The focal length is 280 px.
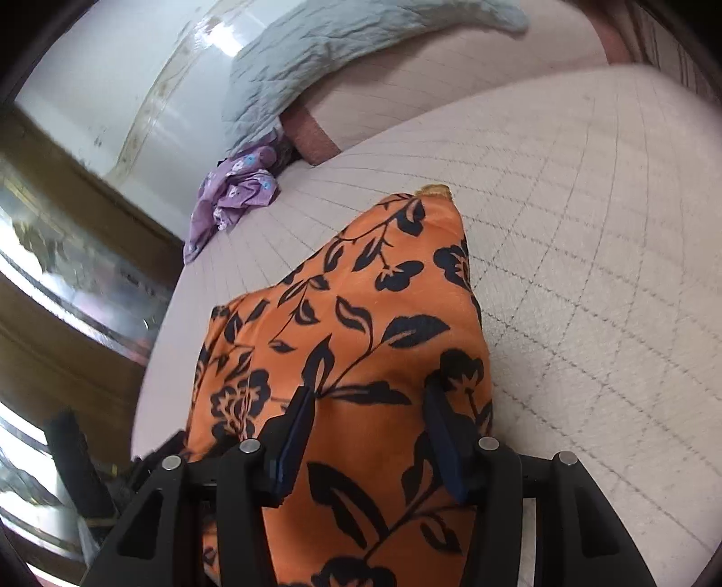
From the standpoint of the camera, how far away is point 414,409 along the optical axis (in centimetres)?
10.9

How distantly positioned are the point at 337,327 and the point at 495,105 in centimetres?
38.6

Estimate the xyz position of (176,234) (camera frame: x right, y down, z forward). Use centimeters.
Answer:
(-86.4, -38.2, 100.9)

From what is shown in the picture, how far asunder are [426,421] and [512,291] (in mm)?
107

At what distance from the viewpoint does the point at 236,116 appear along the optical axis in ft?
1.309

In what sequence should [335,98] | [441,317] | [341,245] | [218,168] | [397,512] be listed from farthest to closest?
[218,168], [335,98], [341,245], [441,317], [397,512]

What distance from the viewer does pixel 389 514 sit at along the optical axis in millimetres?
89

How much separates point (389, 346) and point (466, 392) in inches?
1.57

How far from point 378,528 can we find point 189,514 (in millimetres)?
71

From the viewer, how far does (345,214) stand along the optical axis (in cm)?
32.1

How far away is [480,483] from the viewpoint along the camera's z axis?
64mm

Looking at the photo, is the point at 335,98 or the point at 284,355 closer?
the point at 284,355

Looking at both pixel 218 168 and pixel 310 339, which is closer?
pixel 310 339

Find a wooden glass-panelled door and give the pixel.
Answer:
(67,289)

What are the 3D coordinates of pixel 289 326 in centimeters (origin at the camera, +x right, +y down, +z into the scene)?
(-5.0, 0.6, 18.0)

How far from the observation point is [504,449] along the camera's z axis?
0.231 ft

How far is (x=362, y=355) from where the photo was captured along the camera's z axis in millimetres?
130

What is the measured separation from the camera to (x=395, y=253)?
0.155 metres
